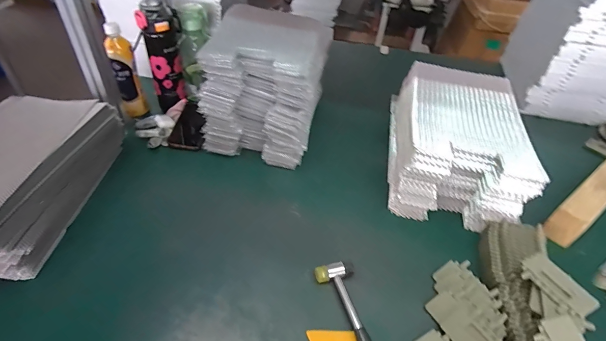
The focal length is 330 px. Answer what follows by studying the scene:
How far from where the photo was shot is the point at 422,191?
61.7cm

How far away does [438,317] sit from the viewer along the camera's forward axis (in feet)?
1.643

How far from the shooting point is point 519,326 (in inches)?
18.55

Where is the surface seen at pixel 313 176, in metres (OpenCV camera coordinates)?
(0.019, 0.012, 0.714)

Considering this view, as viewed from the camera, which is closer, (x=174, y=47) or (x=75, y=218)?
(x=75, y=218)

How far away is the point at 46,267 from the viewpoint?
488mm

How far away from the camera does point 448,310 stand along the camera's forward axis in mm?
499

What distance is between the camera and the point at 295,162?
0.722 metres

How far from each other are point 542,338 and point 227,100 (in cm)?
59.4

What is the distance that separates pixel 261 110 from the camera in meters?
0.664

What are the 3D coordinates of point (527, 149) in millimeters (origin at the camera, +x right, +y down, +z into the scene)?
(373, -35, 605)

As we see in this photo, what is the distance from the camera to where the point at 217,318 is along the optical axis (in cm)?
47.2

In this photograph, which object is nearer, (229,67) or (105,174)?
(229,67)

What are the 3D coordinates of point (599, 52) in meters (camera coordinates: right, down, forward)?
(0.656, -0.261, 0.829)

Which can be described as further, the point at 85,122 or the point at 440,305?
the point at 85,122

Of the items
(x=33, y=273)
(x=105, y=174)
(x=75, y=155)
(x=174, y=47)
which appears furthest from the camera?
(x=174, y=47)

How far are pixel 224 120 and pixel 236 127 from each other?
0.029m

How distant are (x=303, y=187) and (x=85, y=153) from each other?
1.395ft

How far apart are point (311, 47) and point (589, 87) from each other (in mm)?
705

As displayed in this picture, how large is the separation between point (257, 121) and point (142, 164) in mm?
268

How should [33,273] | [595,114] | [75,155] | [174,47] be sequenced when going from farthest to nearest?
[595,114] → [174,47] → [75,155] → [33,273]

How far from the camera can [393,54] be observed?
47.94 inches

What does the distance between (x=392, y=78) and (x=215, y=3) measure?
0.608 m
